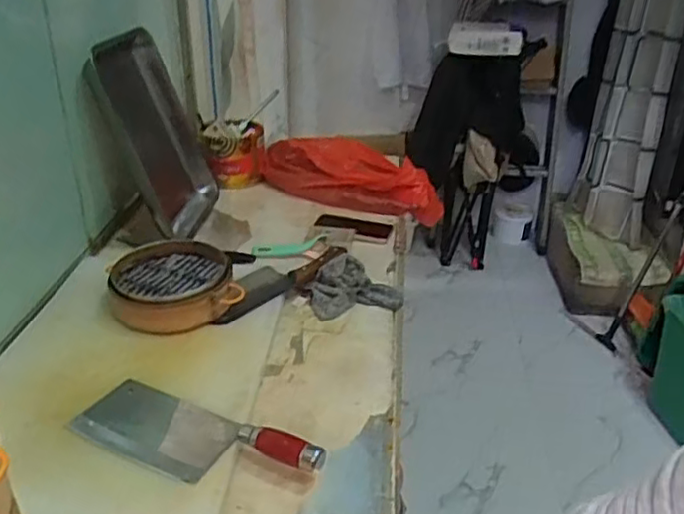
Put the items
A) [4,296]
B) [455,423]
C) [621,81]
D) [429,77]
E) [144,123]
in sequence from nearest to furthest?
[4,296] → [144,123] → [455,423] → [621,81] → [429,77]

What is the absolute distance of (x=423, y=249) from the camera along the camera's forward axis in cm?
274.4

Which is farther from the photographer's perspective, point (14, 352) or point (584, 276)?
point (584, 276)

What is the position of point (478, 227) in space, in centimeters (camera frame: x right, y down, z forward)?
(51.7, -11.1, 253.9)

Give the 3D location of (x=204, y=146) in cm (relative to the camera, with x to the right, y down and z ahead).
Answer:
(-29.2, -23.5, 142.7)

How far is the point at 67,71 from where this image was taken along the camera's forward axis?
40.85 inches

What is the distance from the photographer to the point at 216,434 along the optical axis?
2.481 ft

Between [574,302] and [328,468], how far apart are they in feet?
5.761

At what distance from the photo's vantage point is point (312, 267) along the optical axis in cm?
108.0

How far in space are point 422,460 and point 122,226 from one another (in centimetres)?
99.8

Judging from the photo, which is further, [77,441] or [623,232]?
[623,232]

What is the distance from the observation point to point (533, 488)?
1.670 meters

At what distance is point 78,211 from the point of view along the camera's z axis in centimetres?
113.0

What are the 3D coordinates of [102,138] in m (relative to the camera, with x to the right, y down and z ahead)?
(-0.395, -0.195, 1.105)

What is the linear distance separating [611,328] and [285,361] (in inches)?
63.14

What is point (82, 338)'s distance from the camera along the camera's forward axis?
2.995ft

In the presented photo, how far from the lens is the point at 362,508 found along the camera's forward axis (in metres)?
0.706

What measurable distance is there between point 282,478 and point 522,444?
1.221 m

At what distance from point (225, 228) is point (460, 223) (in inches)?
52.58

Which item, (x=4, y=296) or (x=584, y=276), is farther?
(x=584, y=276)

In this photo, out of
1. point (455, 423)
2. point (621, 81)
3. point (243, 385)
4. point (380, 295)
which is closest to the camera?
point (243, 385)

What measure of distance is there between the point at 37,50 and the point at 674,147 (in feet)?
6.764

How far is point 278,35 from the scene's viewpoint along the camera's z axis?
8.442 ft
